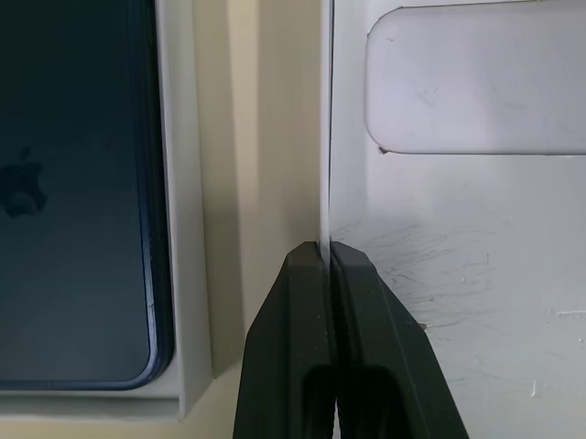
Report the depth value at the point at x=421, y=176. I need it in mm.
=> 95 millimetres
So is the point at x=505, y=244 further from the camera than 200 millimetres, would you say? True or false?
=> false
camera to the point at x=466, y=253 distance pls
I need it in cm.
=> 9.6 centimetres
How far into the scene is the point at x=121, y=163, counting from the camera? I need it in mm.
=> 92 millimetres
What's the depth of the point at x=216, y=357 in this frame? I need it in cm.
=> 10.9 centimetres
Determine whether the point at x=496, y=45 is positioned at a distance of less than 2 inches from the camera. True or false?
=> false
